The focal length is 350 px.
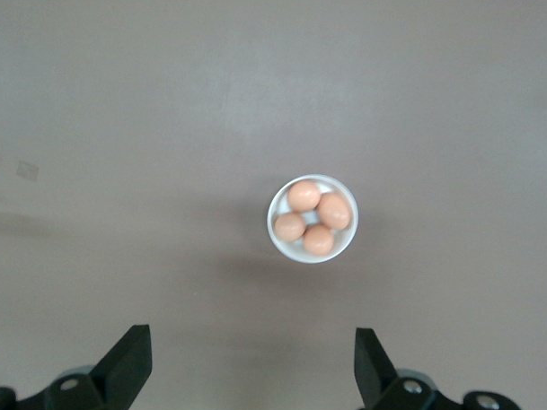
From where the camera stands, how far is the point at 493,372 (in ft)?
1.802

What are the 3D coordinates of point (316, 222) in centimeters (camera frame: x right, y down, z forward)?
(6.2, 2.4, 49.7)

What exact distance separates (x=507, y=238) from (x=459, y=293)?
0.110 metres

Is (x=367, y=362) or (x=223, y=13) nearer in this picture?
(x=367, y=362)

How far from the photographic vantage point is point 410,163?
0.499 m

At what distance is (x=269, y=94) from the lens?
0.487m

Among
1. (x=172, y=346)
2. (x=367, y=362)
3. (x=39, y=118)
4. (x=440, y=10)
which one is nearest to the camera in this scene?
(x=367, y=362)

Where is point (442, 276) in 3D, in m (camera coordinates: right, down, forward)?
(0.259, 0.110, 0.525)

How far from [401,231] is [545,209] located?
0.216m

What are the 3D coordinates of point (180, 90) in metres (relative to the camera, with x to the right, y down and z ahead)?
(-0.129, -0.161, 0.489)

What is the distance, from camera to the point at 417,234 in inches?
20.29

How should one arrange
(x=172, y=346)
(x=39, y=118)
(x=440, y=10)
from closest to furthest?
1. (x=440, y=10)
2. (x=39, y=118)
3. (x=172, y=346)

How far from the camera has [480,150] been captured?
1.620ft

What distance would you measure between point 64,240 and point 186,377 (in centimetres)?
28.8

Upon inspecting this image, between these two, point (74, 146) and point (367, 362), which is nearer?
point (367, 362)

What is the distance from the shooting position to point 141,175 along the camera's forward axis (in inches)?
20.04

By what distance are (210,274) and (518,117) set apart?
0.503 metres

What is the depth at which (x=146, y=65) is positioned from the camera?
48.4 centimetres

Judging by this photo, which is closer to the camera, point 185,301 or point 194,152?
point 194,152

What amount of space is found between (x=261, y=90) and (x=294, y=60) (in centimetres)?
6.0

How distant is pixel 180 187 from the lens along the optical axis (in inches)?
20.11

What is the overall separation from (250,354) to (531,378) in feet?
1.500

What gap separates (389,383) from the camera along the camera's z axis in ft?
0.364
